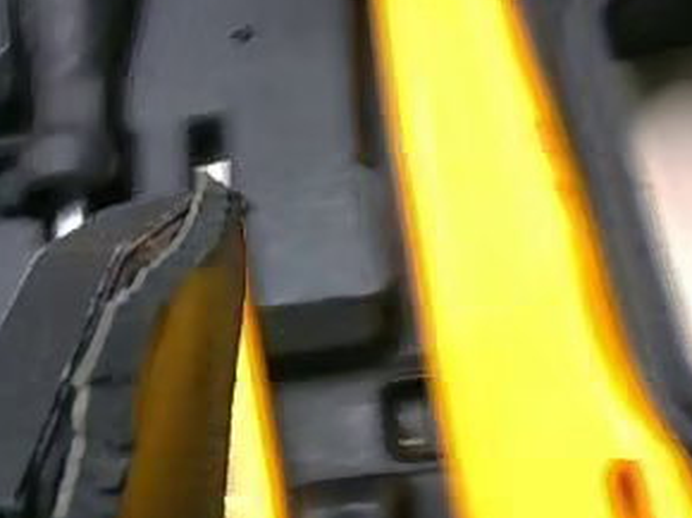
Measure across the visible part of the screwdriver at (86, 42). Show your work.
Actual size ≈ 2.0 cm
Endpoints: (22, 35), (124, 47)
Apparent size = sqrt((124 - 22)^2 + (47 - 35)^2) = 103 px
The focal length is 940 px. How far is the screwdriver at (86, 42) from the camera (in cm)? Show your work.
Depth = focal length * actual size / apparent size = 940 * 2.0 / 103 = 18.3 cm
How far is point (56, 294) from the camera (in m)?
0.07
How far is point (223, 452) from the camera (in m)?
0.09
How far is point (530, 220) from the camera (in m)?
0.14
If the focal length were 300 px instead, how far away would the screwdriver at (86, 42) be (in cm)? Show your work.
Depth = focal length * actual size / apparent size = 300 * 2.0 / 103 = 5.8 cm
